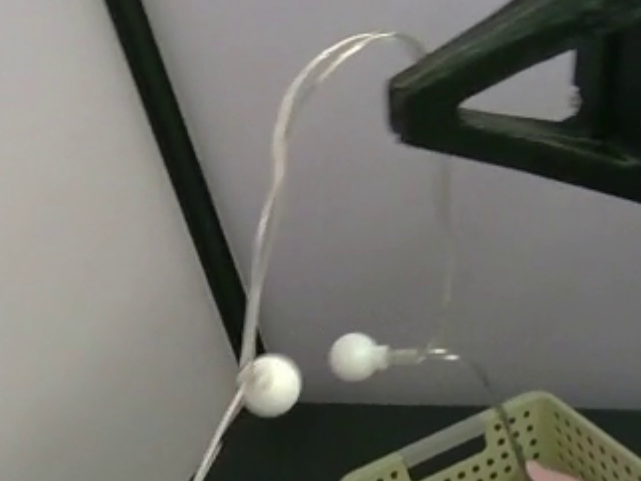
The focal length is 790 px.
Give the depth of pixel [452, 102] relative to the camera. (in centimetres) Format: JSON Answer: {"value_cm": 20.9}
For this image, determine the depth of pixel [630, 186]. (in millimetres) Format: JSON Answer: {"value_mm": 215}
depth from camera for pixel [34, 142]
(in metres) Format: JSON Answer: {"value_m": 0.723}
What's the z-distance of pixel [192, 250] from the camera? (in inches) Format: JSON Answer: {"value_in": 36.9}
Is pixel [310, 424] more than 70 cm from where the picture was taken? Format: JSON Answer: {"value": true}
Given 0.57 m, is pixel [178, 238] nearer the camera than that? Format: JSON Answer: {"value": false}
